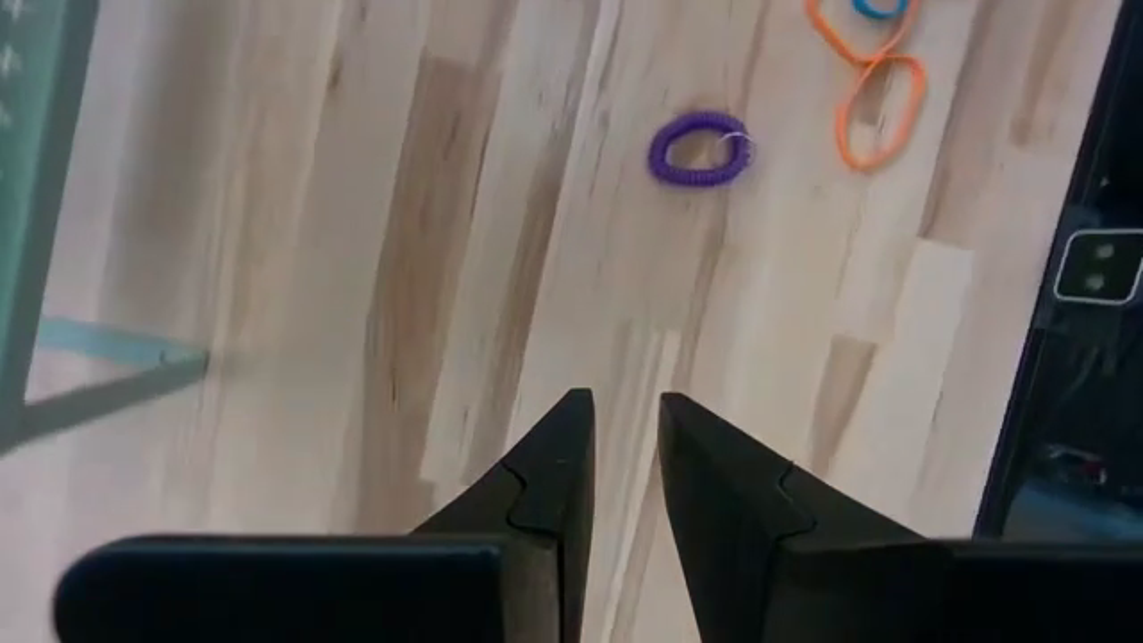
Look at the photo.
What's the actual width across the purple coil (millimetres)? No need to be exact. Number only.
41

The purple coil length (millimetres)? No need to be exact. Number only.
58

